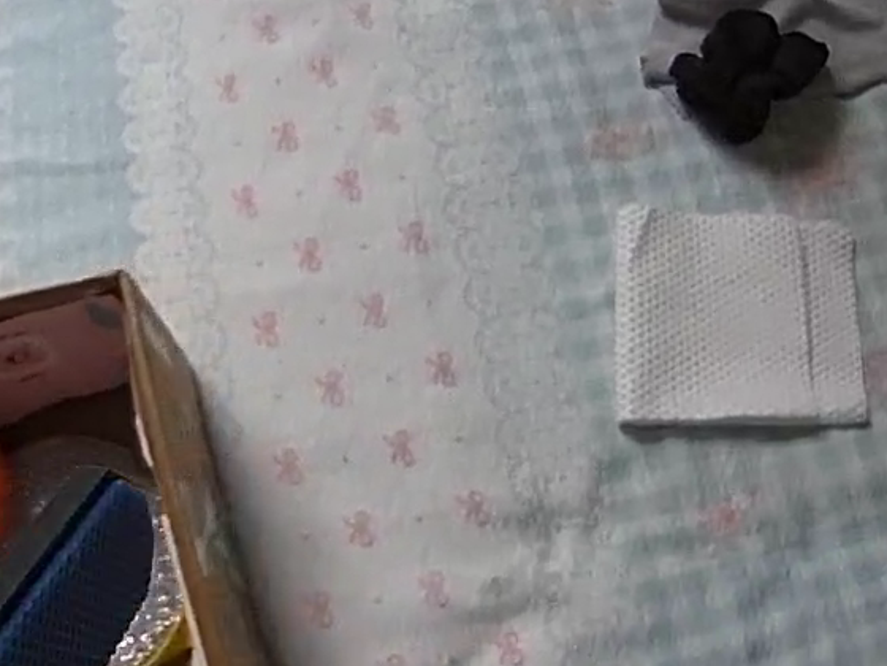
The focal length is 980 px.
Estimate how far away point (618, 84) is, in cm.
47.0
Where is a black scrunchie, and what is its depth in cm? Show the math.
Pixel: (748, 78)
Edge pixels: (693, 118), (783, 31)
Size in pixels = √((783 - 693)² + (118 - 31)²) = 125 px
Real size ≈ 5.9 cm
Distance from the camera = focal length × real size / size in pixels = 980 × 5.9 / 125 = 46.3 cm
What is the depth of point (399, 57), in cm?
46.5
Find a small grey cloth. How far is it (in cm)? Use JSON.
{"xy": [841, 32], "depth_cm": 49.0}
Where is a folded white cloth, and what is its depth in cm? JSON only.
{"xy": [734, 321], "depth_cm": 42.1}
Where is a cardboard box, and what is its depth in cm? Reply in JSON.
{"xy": [208, 549], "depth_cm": 29.5}
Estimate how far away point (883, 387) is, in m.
0.416
